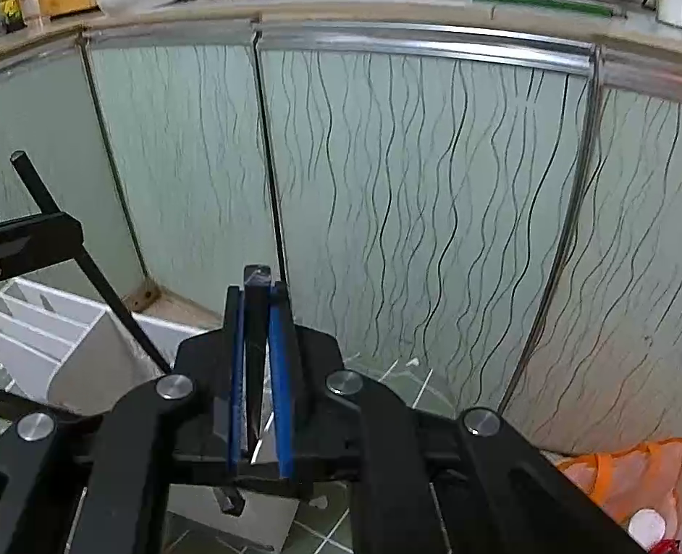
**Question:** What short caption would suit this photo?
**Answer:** Black gripper facing curved wall panels

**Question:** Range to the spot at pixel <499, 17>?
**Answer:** 39.7 cm

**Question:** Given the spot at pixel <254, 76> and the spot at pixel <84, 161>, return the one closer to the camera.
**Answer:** The spot at pixel <254, 76>

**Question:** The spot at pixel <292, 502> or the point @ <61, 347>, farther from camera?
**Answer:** The spot at pixel <292, 502>

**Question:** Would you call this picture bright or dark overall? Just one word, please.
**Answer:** Bright

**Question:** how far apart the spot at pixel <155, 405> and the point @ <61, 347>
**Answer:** 22.1 cm

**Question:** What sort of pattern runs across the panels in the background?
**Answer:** The pale panels have thin, dark, wavy lines running roughly vertically.

